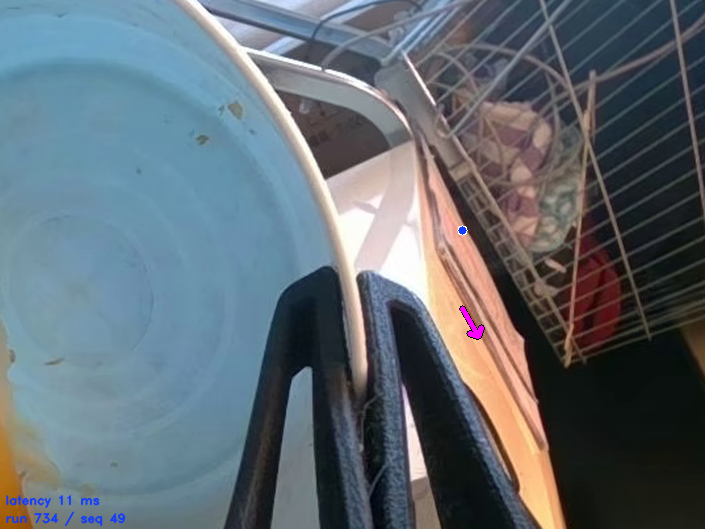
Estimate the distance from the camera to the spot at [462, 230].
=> The spot at [462, 230] has a depth from the camera of 93.8 centimetres.
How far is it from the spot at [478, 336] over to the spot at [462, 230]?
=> The vector from the spot at [478, 336] to the spot at [462, 230] has a length of 18.4 centimetres.
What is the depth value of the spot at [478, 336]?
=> The picture puts the spot at [478, 336] at a depth of 78.5 centimetres.
